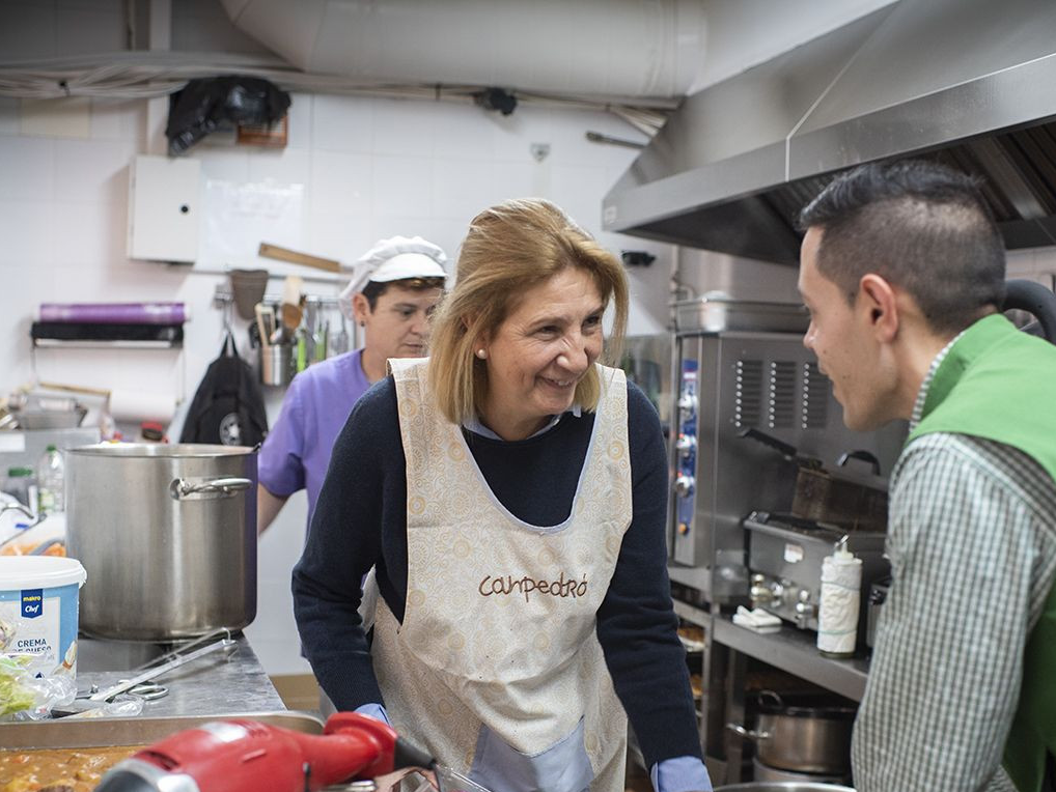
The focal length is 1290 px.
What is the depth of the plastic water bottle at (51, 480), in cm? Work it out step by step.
Endpoints: (50, 444), (52, 515)
Actual size ≈ 22.1 cm
Size in the image = √((52 - 50)² + (515 - 444)²) = 71 px
Depth = focal length · actual size / size in the image = 1290 · 22.1 / 71 = 401.5 cm
